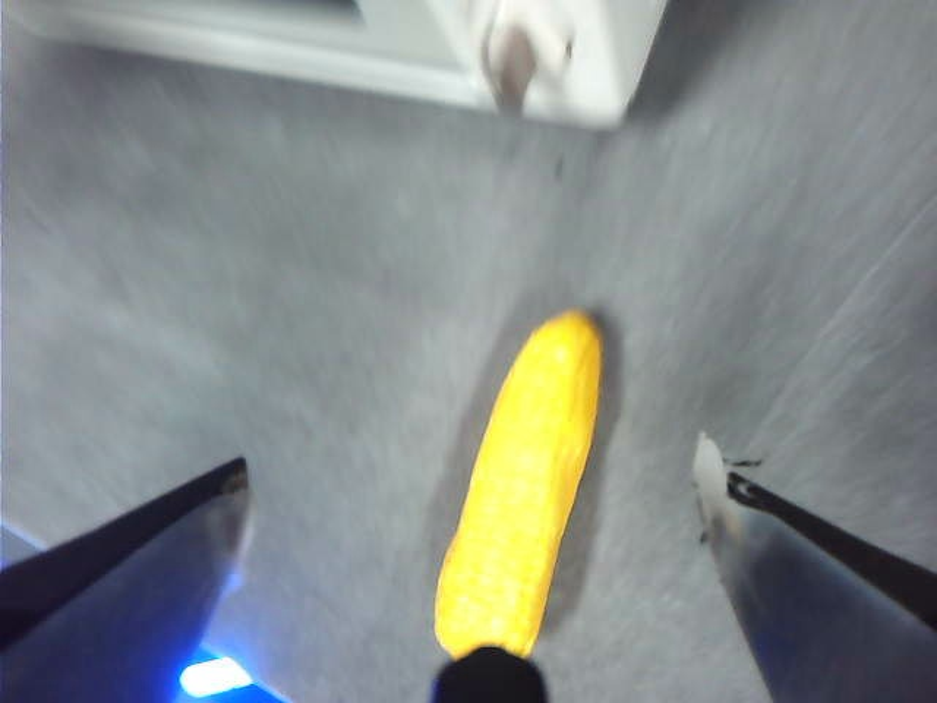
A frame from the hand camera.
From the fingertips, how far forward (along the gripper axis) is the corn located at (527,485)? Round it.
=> 9 cm more.
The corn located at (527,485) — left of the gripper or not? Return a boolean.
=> false
